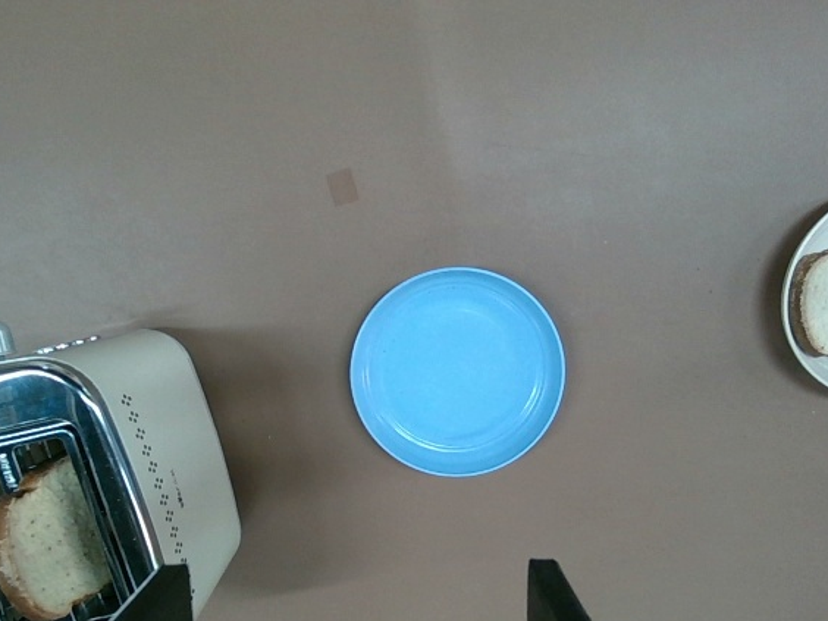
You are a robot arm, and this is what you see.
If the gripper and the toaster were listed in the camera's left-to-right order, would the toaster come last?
no
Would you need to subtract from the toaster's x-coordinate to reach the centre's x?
no
